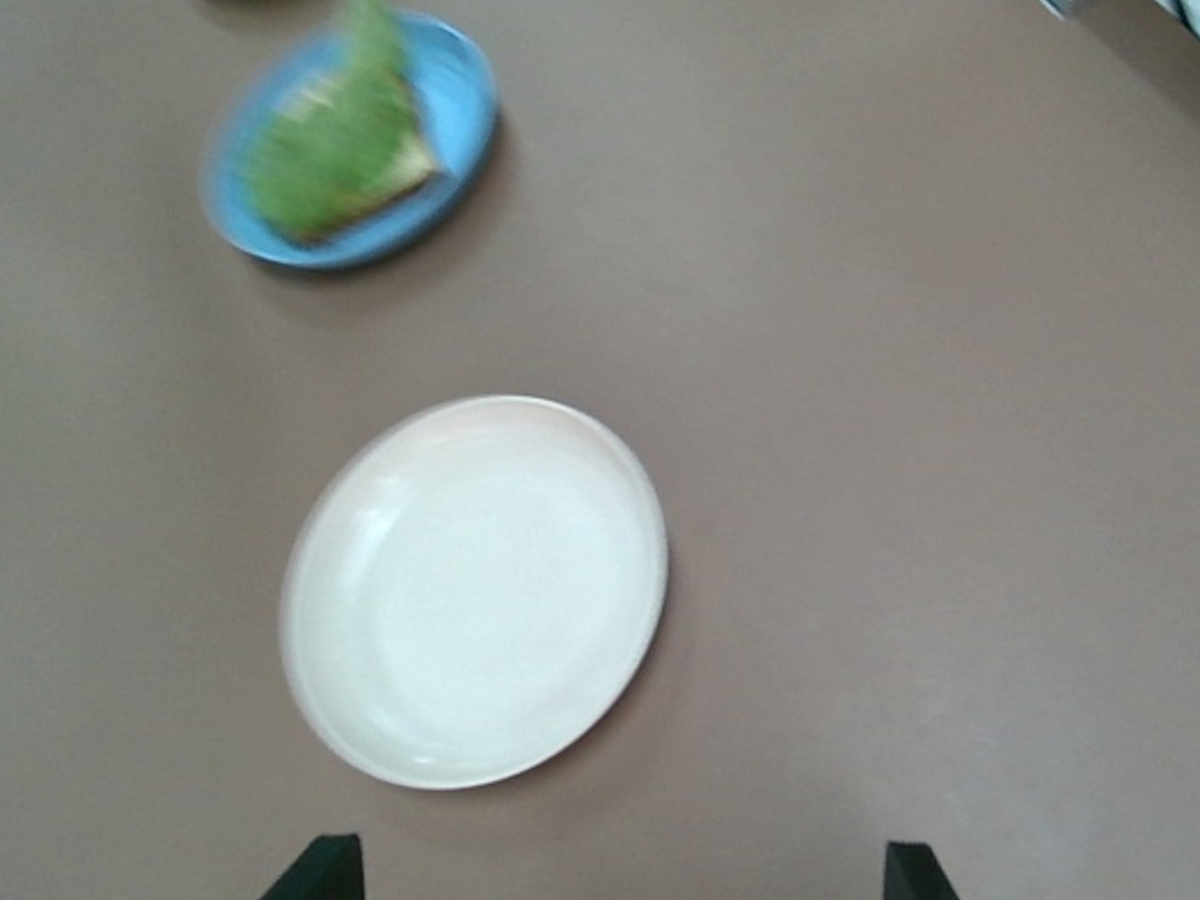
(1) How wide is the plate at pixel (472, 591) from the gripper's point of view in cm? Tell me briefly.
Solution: The plate at pixel (472, 591) measures 20.1 centimetres across.
